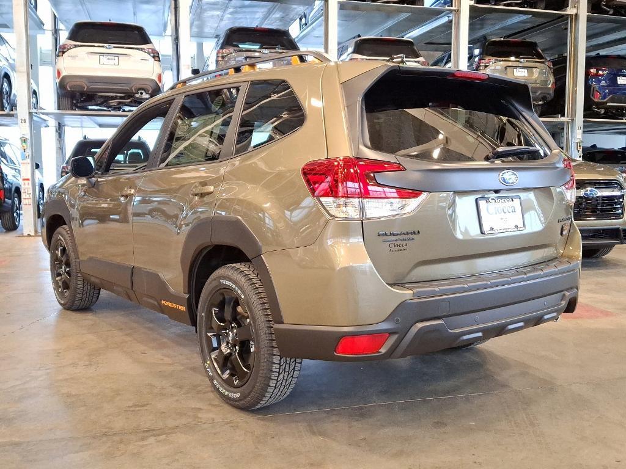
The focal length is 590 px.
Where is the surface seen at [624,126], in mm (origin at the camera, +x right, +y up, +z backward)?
(6649, 2303, -12625)

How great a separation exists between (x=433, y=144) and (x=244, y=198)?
822mm

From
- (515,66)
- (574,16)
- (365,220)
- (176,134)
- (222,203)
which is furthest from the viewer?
(574,16)

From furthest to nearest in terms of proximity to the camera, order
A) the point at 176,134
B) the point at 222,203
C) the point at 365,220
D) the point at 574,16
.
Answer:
1. the point at 574,16
2. the point at 176,134
3. the point at 222,203
4. the point at 365,220

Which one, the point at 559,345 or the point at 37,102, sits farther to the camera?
the point at 37,102

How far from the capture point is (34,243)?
30.7ft

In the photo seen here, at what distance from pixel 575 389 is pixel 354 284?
1.58m

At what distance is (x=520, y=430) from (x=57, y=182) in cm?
396

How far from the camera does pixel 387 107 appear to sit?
2412 millimetres

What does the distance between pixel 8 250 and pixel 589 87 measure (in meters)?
10.4

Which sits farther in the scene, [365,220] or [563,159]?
[563,159]

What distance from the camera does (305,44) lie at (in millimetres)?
14555

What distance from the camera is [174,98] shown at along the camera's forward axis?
3.36 m

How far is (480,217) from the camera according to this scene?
7.91ft

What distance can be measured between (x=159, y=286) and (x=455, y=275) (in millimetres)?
1658

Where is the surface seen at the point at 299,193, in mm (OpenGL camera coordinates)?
(-51, 160, -2291)

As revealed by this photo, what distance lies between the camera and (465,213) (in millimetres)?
2373

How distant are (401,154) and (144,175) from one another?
5.64 feet

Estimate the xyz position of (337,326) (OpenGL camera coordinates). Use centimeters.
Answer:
(9, -34, -221)

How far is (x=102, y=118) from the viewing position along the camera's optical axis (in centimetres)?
1158

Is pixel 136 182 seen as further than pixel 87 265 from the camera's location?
No

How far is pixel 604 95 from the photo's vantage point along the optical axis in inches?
436

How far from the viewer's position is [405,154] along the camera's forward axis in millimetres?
2291
